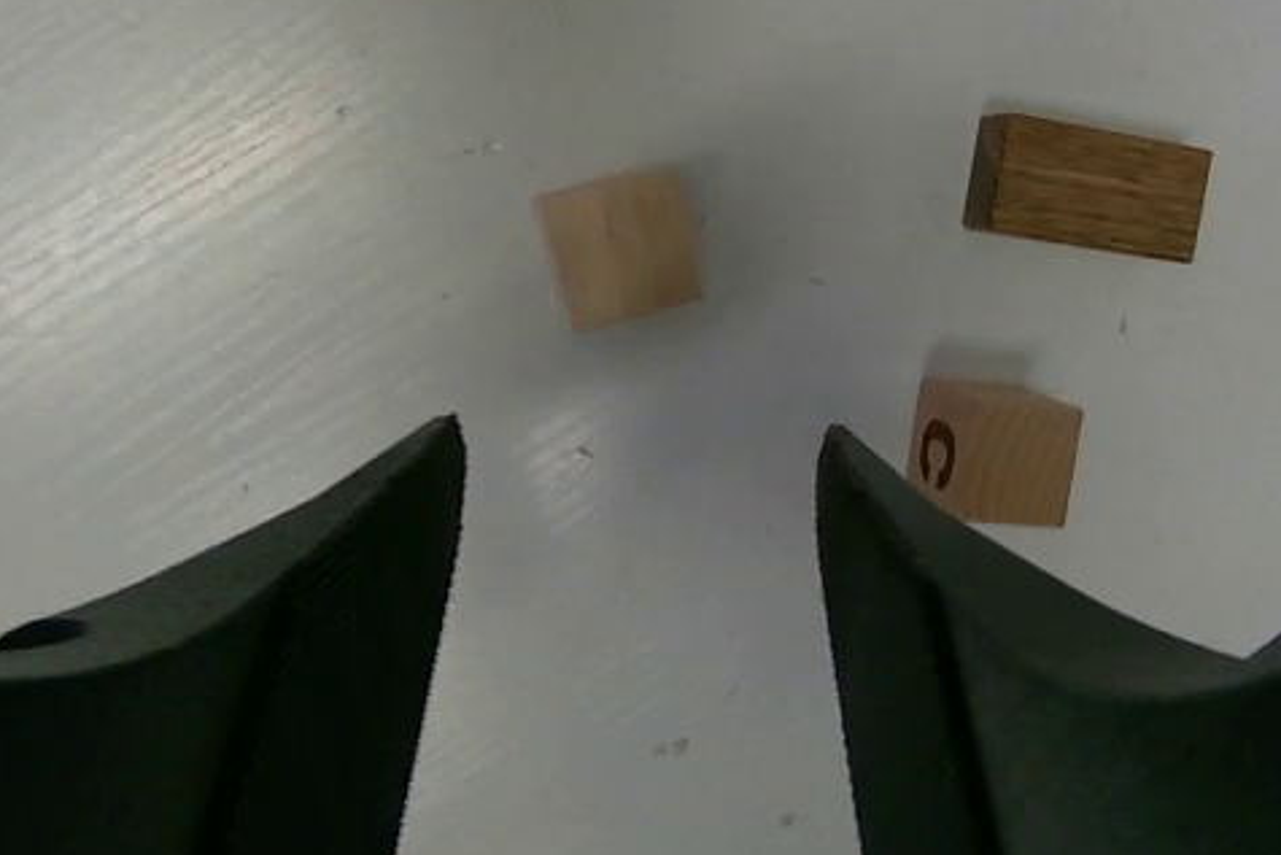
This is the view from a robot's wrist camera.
Prompt: How wide is the loose pale wooden cube, for grasping purposes (millimetres)?
Response: 32

